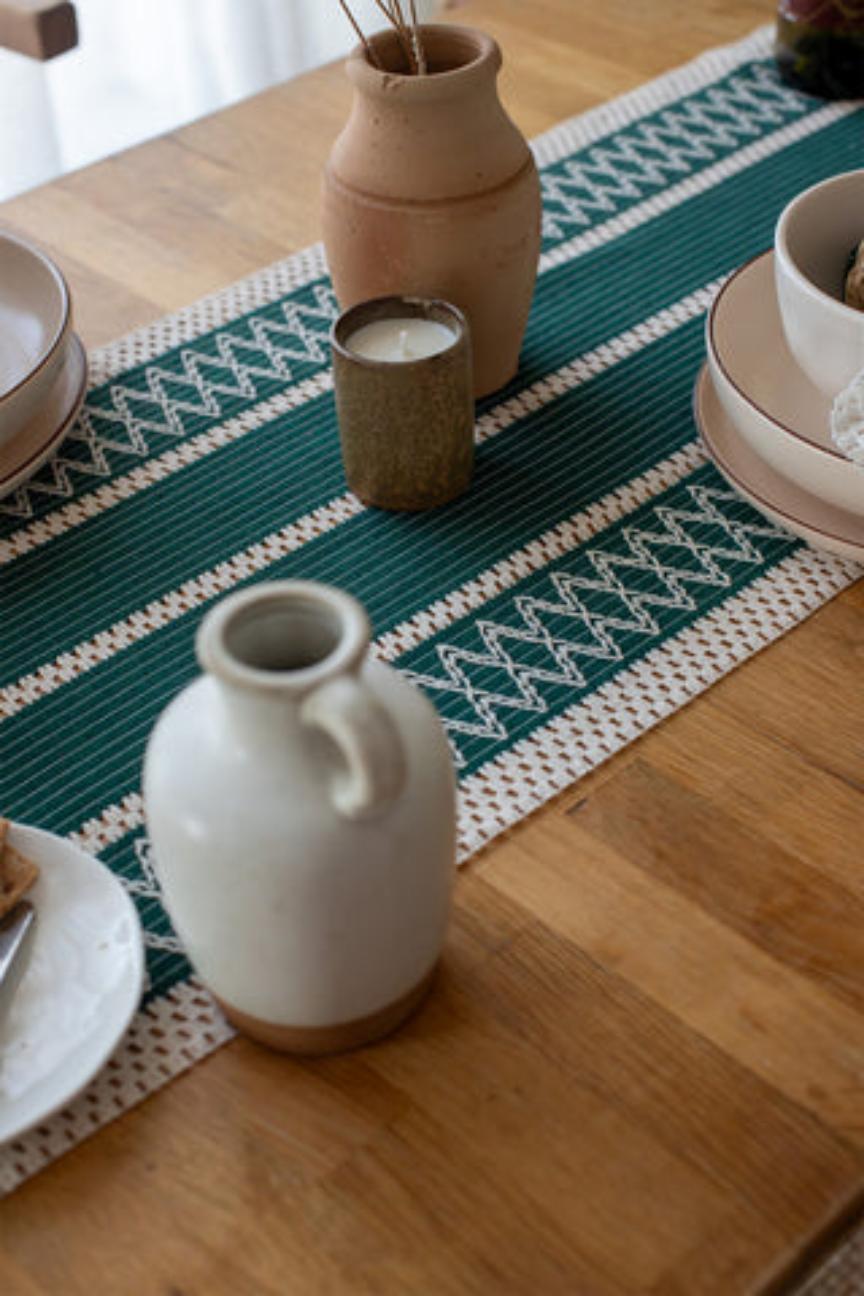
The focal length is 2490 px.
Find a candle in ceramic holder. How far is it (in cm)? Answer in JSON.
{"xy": [403, 400], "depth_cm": 118.7}
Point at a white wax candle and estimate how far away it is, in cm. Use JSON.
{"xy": [400, 338], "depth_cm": 120.1}
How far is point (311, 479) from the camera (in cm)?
125.5
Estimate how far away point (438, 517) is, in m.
1.230
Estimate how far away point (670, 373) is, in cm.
131.2
